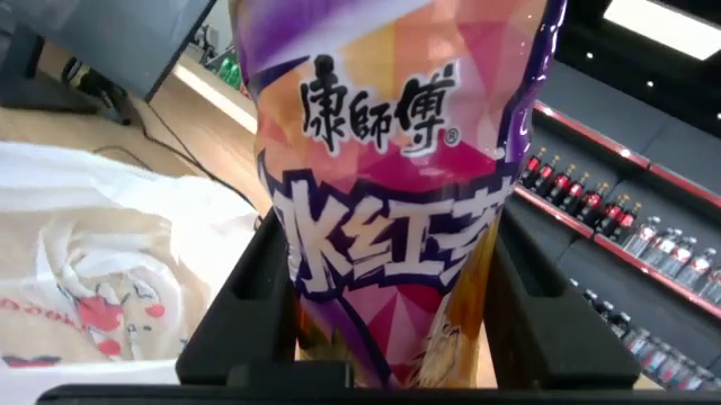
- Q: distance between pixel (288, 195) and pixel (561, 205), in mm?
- Around 2046 millimetres, point to point.
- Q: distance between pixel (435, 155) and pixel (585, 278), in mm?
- Around 2254 millimetres, point to point.
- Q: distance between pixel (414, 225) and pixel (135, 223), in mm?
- Around 398 millimetres, point to point.
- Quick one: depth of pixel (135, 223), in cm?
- Pixel (135, 223) sits about 38.1 centimetres away.
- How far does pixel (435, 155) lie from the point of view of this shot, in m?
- That's 0.062 metres.
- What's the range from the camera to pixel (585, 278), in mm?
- Maybe 1941 millimetres.
